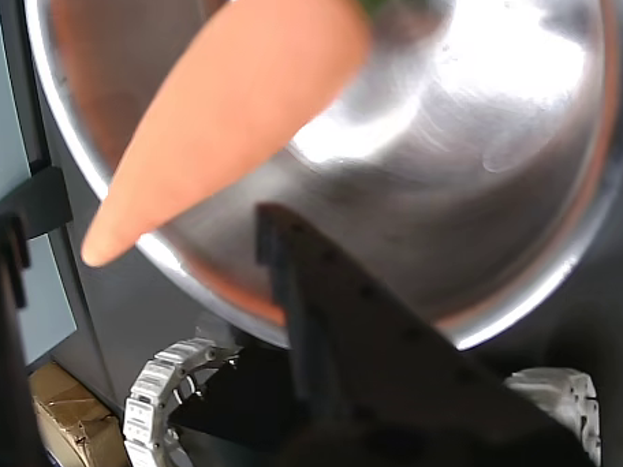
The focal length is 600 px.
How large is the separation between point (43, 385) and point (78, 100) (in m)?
0.548

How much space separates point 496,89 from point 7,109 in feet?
1.243

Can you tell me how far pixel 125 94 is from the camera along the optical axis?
0.241 meters

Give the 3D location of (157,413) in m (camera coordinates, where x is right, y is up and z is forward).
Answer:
(-0.092, -0.107, 0.333)

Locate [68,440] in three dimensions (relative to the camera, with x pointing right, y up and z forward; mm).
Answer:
(-282, -240, 609)

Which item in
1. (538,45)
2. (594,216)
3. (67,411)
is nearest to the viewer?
(594,216)

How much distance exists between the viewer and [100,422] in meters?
0.643

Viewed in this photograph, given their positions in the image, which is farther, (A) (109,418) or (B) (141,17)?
(A) (109,418)

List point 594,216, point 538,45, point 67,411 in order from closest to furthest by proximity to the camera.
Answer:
1. point 594,216
2. point 538,45
3. point 67,411

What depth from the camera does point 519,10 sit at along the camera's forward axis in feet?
0.630

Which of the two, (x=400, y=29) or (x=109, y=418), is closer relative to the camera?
(x=400, y=29)

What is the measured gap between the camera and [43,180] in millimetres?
445

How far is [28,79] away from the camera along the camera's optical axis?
0.413m

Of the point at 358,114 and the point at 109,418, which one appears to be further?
the point at 109,418

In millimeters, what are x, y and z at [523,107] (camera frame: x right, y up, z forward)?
(81, 49, 208)

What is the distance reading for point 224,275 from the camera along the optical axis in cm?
22.4

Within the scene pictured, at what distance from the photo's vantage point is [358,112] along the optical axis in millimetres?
252

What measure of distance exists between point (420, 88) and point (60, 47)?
14.9 cm

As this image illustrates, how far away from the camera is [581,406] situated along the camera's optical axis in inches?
9.79

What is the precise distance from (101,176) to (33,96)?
24.8cm

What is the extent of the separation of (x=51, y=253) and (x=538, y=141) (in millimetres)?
434

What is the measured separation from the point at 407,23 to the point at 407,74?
0.071 feet

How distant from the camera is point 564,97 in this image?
0.644 feet
